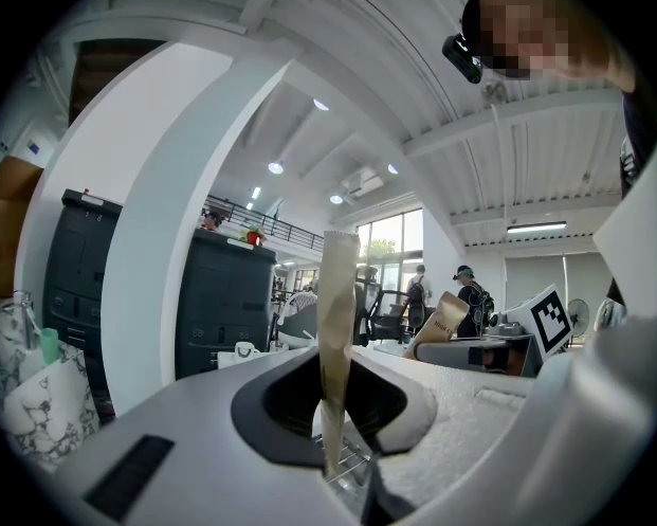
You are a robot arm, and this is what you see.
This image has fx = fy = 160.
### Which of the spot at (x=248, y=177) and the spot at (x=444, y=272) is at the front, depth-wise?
The spot at (x=444, y=272).

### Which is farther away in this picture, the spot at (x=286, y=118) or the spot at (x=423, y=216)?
The spot at (x=423, y=216).

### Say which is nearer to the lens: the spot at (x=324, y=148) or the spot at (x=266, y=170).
The spot at (x=324, y=148).

